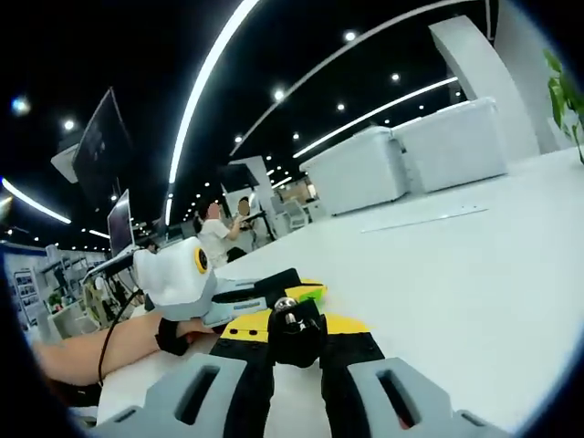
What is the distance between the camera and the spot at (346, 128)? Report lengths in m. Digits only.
4.62

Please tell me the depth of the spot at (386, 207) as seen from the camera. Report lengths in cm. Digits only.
61

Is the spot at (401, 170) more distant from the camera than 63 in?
no

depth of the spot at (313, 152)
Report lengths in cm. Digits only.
506

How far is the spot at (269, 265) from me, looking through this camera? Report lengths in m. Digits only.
0.45

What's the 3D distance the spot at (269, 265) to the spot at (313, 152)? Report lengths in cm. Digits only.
501

